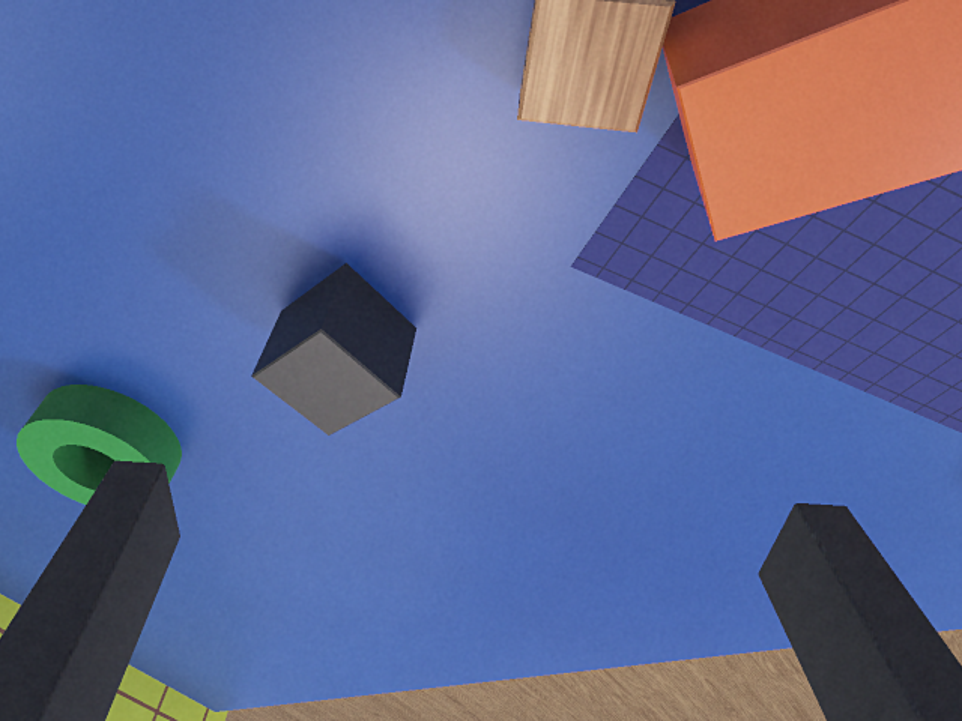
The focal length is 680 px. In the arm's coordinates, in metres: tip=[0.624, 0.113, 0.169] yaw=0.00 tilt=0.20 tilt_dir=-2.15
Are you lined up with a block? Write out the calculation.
Block: at (592, 62)
Spot straight below the gripper: (508, 166)
Gap right in the picture ≈ 0.014 m
Gap up in the picture ≈ 0.034 m
Picture right, in the arm's axes = (cos(yaw), sin(yaw)) = (cos(0.00), sin(0.00)) = (1.000, 0.000)
Picture up, in the arm's axes = (-sin(yaw), cos(yaw)) = (0.000, 1.000)
Move = gap right * picture right + gap up * picture up = 0.014 * (1.000, 0.000) + 0.034 * (0.000, 1.000) = (0.014, 0.034) m
Goal = tip + move = (0.624, 0.113) + (0.014, 0.034) = (0.638, 0.147) m
Distance to move = sqrt(0.014^2 + 0.034^2) = 0.037 m
Lined up (within 0.02 m)? 0.037 >= 0.02, so no
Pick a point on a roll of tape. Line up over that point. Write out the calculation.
Roll of tape: at (96, 428)
Spot straight below the gripper: (508, 166)
Gap right in the picture ≈ -0.140 m
Gap up in the picture ≈ -0.117 m
Picture right, in the arm's axes = (cos(yaw), sin(yaw)) = (cos(0.00), sin(0.00)) = (1.000, 0.000)
Picture up, in the arm's axes = (-sin(yaw), cos(yaw)) = (0.000, 1.000)
Move = gap right * picture right + gap up * picture up = -0.140 * (1.000, 0.000) + (-0.117) * (0.000, 1.000) = (-0.140, -0.117) m
Goal = tip + move = (0.624, 0.113) + (-0.140, -0.117) = (0.484, -0.004) m
Distance to move = sqrt((-0.140)^2 + (-0.117)^2) = 0.182 m
Already lined up (within 0.02 m)? 0.182 >= 0.02, so no
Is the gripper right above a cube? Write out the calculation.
Cube: at (337, 352)
Spot straight below the gripper: (508, 166)
Gap right in the picture ≈ -0.040 m
Gap up in the picture ≈ -0.045 m
Picture right, in the arm's axes = (cos(yaw), sin(yaw)) = (cos(0.00), sin(0.00)) = (1.000, 0.000)
Picture up, in the arm's axes = (-sin(yaw), cos(yaw)) = (0.000, 1.000)
Move = gap right * picture right + gap up * picture up = -0.040 * (1.000, 0.000) + (-0.045) * (0.000, 1.000) = (-0.040, -0.045) m
Goal = tip + move = (0.624, 0.113) + (-0.040, -0.045) = (0.584, 0.068) m
Distance to move = sqrt((-0.040)^2 + (-0.045)^2) = 0.060 m
Lined up (within 0.02 m)? 0.060 >= 0.02, so no
